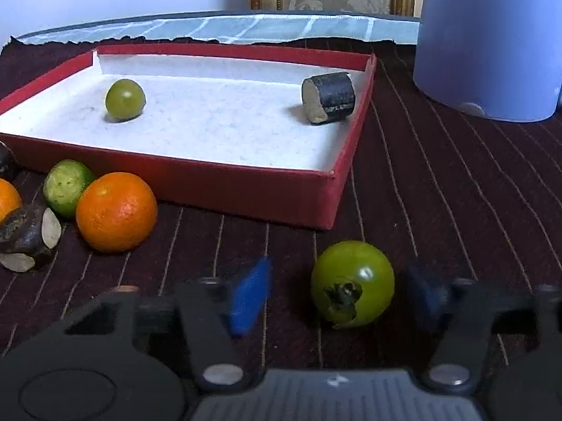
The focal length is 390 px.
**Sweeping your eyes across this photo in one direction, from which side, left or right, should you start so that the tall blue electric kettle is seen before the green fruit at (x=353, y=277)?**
Right

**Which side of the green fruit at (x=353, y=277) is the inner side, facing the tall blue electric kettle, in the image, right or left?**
Right

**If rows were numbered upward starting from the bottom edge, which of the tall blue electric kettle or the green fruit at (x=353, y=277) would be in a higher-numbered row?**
The tall blue electric kettle

